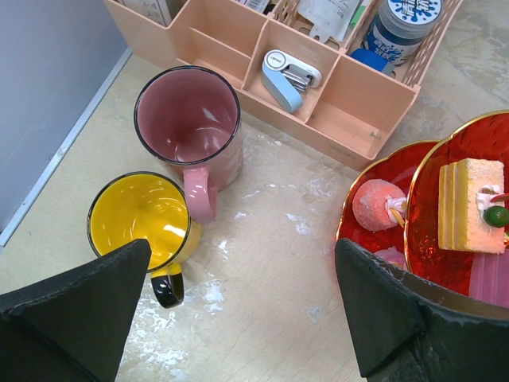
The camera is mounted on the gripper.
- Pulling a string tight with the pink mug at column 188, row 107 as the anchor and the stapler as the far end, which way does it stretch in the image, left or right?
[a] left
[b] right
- b
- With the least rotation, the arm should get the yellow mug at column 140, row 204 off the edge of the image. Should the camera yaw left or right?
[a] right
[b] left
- a
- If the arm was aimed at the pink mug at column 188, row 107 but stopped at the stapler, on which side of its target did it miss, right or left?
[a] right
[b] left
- a
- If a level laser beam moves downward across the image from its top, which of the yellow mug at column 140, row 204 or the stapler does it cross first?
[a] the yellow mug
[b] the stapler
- b
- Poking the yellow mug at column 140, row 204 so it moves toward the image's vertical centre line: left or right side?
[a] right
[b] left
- b
